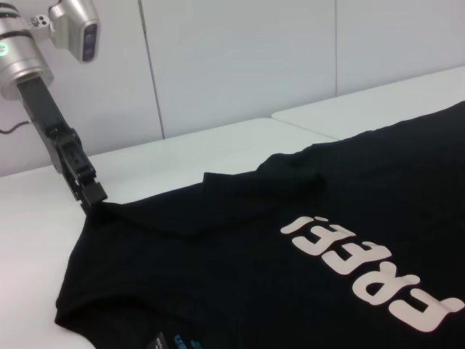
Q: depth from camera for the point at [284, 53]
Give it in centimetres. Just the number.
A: 84.7
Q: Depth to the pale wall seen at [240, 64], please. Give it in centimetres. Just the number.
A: 81.0
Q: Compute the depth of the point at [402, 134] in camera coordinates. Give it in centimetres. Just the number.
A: 65.9
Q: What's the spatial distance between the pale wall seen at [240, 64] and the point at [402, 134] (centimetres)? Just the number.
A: 31.6
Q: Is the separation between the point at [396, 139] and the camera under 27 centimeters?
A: No
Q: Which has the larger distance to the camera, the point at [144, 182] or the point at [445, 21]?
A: point at [445, 21]
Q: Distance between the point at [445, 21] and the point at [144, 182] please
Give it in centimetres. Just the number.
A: 81.7
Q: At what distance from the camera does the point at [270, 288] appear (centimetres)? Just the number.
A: 34.7
